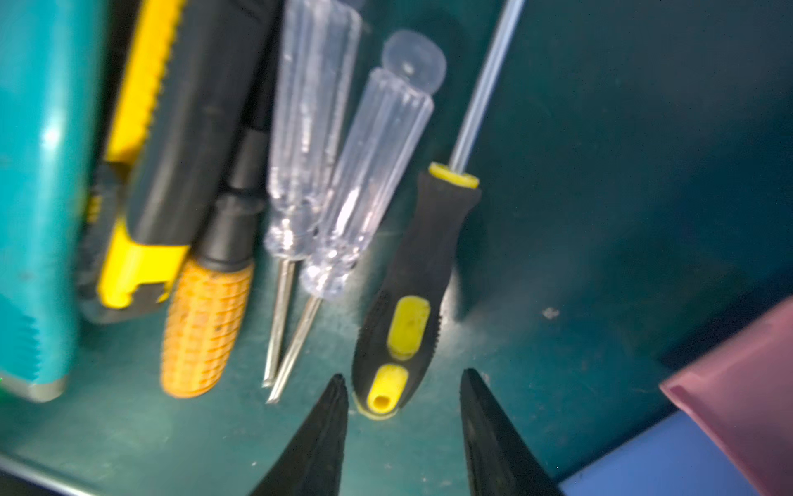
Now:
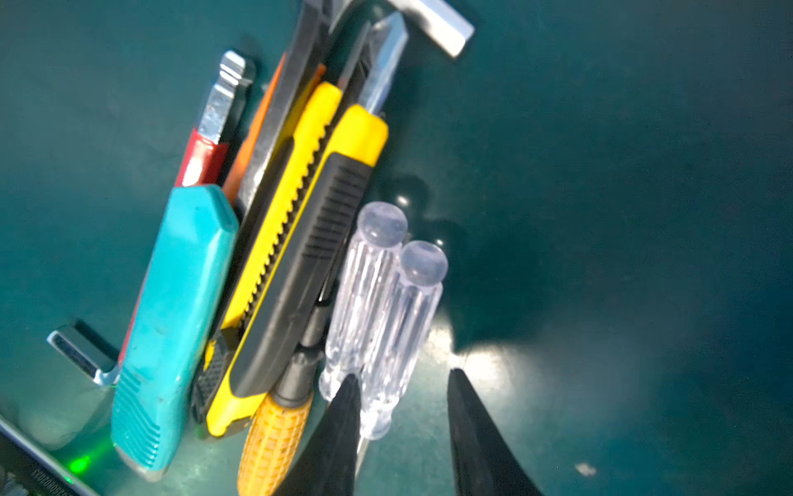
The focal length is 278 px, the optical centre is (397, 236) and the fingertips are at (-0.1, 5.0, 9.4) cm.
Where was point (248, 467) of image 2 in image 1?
[171, 354]
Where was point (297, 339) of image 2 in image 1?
[222, 168]
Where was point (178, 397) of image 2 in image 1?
[56, 274]
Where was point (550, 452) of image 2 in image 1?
[516, 305]
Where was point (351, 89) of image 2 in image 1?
out of view
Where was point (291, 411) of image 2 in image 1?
[224, 277]
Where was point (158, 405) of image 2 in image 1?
[24, 285]
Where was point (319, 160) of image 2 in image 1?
out of view
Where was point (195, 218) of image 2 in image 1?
out of view
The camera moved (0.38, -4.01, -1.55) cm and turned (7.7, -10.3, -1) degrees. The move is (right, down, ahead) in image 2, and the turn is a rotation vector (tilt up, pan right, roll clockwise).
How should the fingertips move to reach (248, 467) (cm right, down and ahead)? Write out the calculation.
Match in image 1: (171, 354)
Lens distortion: small, but non-square pixels can throw off triangulation
Depth: about 11.6 cm
Right of the camera: about -6.2 cm
Down from the camera: about 9.1 cm
Offset = (right, down, depth) - fingertips = (-6.2, 9.1, 11.6) - (-0.1, 5.0, 9.4) = (-6.1, 4.1, 2.2) cm
Would closing now pinch that exact spot? no
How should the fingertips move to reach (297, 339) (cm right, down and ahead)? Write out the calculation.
Match in image 1: (222, 168)
Lens distortion: small
Without the rotation = (222, 168) rotated by (-7.7, 10.3, 1) degrees = (289, 208)
Shift in y = 208 - 339 = -131 px
Pixels from centre = 208 - 236 = -28 px
Depth = (focal length * move down - pixels from centre * move ahead) / shift = (278 * (-4.01) - (-28) * (-1.55)) / (-131) = (-1114.78 - 43.4) / (-131) = -1158.18 / (-131) = 8.8 cm
Right of the camera: about -3.1 cm
Down from the camera: about 3.1 cm
Offset = (right, down, depth) - fingertips = (-3.1, 3.1, 8.8) - (-0.1, 5.0, 9.4) = (-3.0, -1.9, -0.6) cm
Would closing now pinch that exact spot? no
